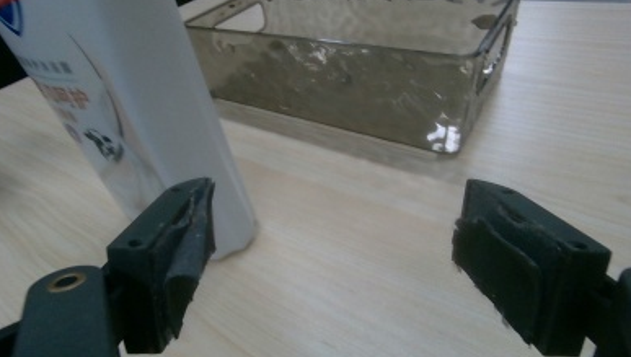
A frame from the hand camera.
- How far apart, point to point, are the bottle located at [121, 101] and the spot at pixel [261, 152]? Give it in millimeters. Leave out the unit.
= 155
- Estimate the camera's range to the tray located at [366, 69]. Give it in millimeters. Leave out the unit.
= 242
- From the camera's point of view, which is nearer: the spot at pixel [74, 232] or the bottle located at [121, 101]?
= bottle located at [121, 101]
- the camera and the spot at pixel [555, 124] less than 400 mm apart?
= yes
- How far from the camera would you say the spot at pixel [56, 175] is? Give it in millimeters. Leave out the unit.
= 309
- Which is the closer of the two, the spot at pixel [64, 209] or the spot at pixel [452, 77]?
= spot at pixel [452, 77]
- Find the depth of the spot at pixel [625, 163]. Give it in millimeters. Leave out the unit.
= 230
